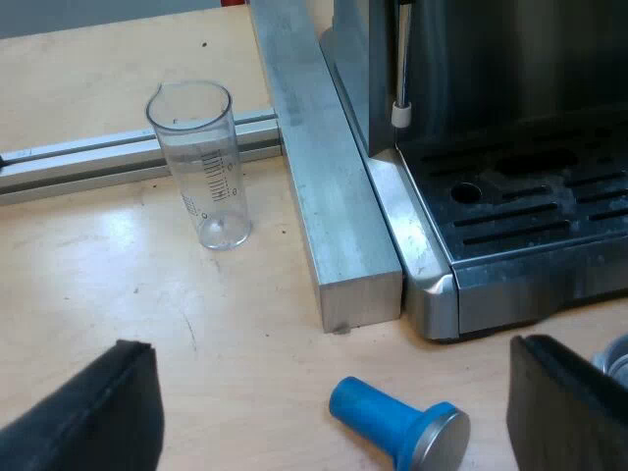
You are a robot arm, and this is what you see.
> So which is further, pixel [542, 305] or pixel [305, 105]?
pixel [305, 105]
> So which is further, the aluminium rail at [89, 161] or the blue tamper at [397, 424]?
the aluminium rail
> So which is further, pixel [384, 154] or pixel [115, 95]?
pixel [115, 95]
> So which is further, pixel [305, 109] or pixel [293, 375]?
pixel [305, 109]
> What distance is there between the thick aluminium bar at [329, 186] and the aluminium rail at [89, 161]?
200 millimeters
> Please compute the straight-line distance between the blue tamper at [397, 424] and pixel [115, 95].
436 millimeters
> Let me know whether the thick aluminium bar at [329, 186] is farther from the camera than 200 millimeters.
yes
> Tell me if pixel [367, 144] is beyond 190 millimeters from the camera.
yes
